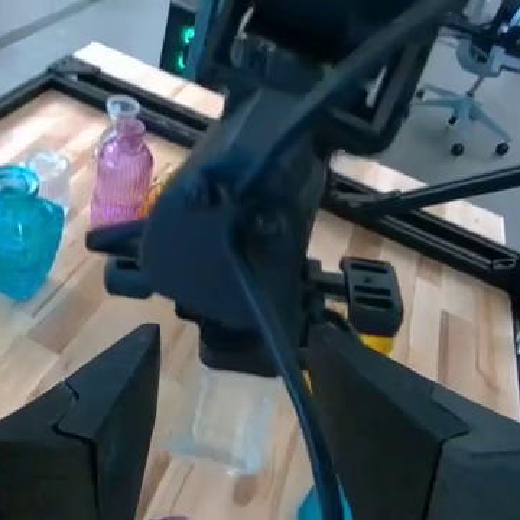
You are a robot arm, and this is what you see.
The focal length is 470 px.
If someone pokes the left side of the teal vase at (13, 223) from the camera's perspective, does it slide closer or farther with respect to the tall pink ribbed vase at (126, 158)?
Closer.

Would choosing the teal vase at (13, 223) be an error if the request was for whichever of the teal vase at (13, 223) and the tall pink ribbed vase at (126, 158) is further left in the image?
No.

